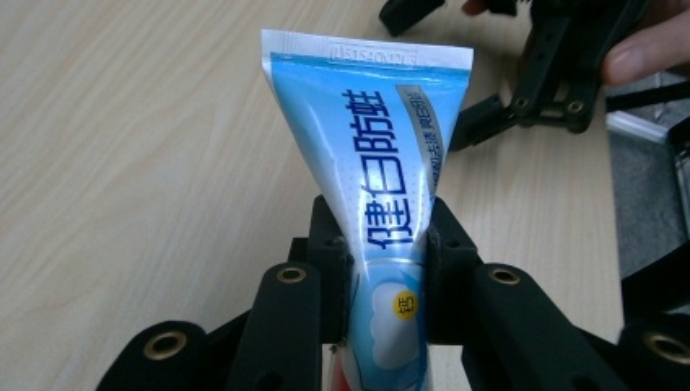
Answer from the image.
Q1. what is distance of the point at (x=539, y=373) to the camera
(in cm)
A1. Around 4.8 cm.

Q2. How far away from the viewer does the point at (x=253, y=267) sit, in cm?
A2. Looks like 16.0 cm.

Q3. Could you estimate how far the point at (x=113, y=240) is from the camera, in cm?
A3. About 15.5 cm from the camera.

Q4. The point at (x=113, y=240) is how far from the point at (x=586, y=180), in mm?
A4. Straight line: 257 mm.

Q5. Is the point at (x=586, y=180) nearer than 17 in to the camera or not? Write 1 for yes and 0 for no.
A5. 1

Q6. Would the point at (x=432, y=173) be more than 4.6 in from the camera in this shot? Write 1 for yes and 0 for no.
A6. 0

